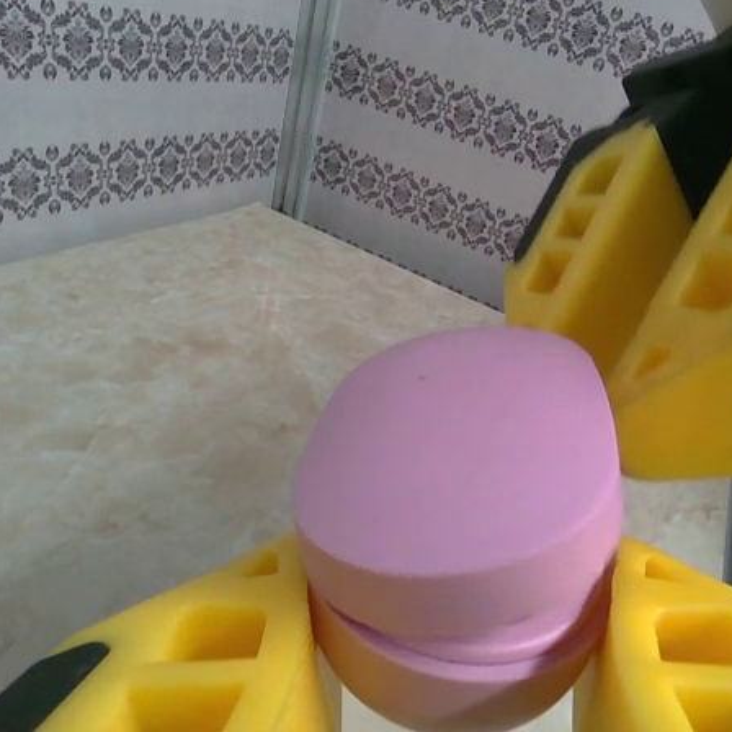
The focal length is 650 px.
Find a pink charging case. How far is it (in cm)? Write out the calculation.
Location: (458, 502)
Endpoints: (298, 530), (620, 530)
Span in the image = 620 - 298 = 322 px
Actual span ~ 3.5 cm
Depth = focal length * actual span / span in the image = 650 * 3.5 / 322 = 7.1 cm
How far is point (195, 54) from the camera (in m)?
0.735
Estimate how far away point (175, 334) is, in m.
0.593
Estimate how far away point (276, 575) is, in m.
0.076
